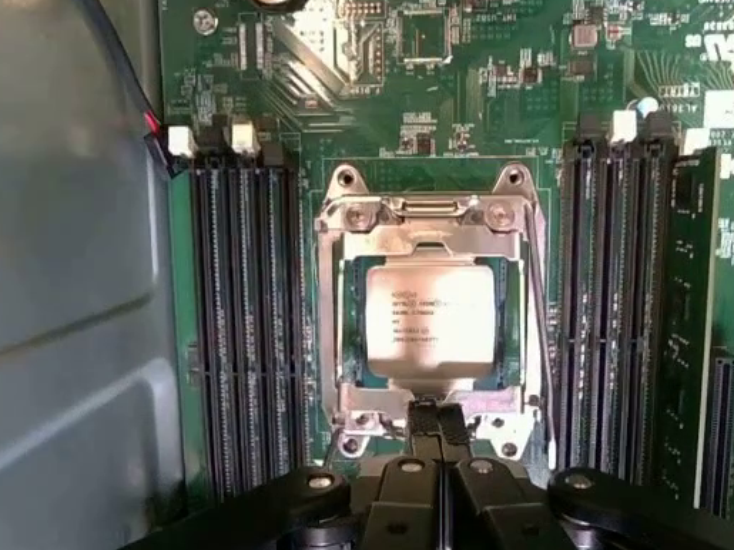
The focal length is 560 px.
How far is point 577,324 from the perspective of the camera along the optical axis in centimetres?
18.7

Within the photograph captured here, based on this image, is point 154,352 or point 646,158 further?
point 154,352

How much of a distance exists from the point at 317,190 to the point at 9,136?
0.091 m

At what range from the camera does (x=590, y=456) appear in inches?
7.61

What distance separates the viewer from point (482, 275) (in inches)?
7.20

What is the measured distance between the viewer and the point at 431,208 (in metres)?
0.183

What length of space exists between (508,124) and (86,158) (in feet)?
0.419

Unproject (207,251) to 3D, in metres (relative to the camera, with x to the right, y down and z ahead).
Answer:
(-0.055, -0.008, 0.195)

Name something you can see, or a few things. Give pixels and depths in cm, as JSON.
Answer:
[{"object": "cpu", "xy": [429, 318], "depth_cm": 18.6}]

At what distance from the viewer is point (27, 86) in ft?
0.440

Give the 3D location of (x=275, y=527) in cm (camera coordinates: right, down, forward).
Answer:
(-1.4, 4.0, 9.0)

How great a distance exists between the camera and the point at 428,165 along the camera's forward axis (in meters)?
0.187

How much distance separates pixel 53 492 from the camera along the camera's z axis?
148 millimetres

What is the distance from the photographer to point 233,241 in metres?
0.194

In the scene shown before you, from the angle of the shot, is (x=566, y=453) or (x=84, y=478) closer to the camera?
(x=84, y=478)

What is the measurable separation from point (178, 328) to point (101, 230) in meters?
0.052

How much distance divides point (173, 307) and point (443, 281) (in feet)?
0.319
